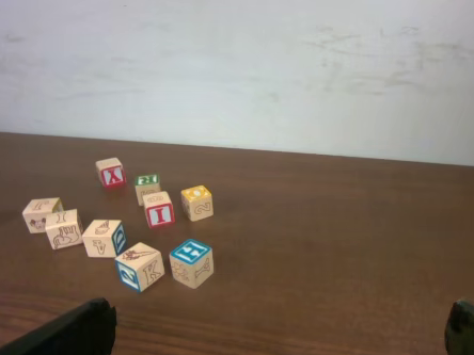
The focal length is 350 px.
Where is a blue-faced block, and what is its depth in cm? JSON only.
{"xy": [191, 262], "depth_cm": 32.1}
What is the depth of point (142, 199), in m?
0.46
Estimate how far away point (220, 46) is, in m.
0.56
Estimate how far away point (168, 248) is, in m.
0.38
